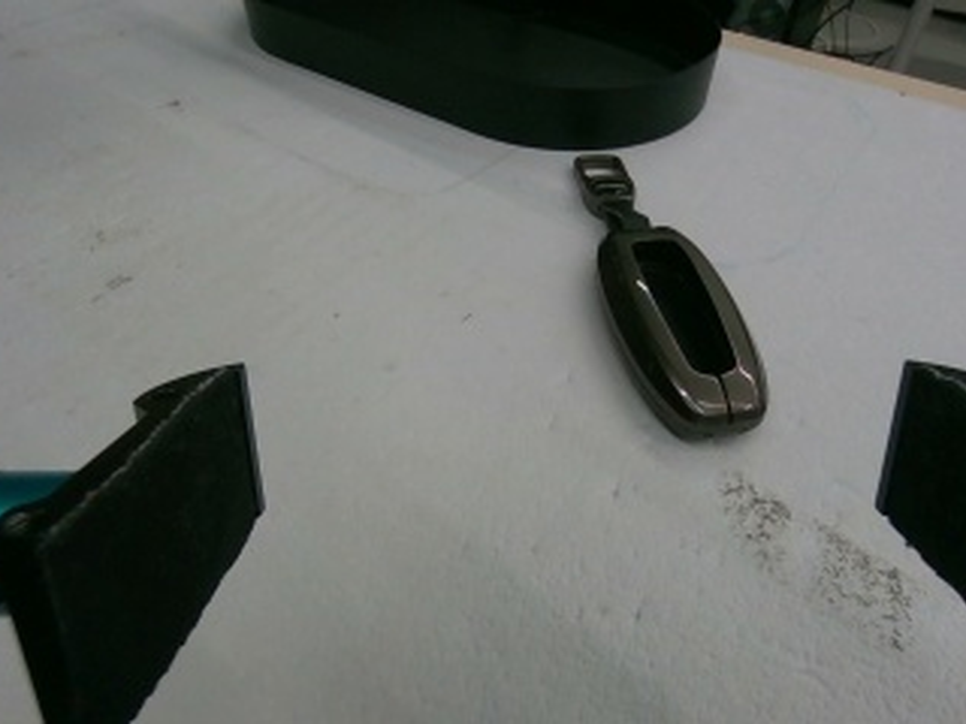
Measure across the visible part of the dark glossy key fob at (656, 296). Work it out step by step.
Physical size ~ 3.7 cm
Opposite edges: (610, 317), (715, 270)
Apparent size = sqrt((715 - 610)**2 + (317 - 270)**2) = 115 px
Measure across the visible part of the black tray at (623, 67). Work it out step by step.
Physical size ~ 19.9 cm
Opposite edges: (324, 75), (710, 75)
Apparent size = 710 - 324 = 386 px
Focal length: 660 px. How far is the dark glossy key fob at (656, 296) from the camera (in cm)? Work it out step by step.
Distance = focal length * physical size / apparent size = 660 * 3.7 / 115 = 21.2 cm
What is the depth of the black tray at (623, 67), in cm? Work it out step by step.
Distance = focal length * physical size / apparent size = 660 * 19.9 / 386 = 34.0 cm
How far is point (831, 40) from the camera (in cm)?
193.8
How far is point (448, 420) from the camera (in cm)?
19.0
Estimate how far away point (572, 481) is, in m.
0.176
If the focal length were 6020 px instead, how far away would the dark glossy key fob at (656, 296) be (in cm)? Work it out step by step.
Distance = focal length * physical size / apparent size = 6020 * 3.7 / 115 = 193.7 cm
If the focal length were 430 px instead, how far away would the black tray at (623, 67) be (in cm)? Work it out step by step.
Distance = focal length * physical size / apparent size = 430 * 19.9 / 386 = 22.2 cm
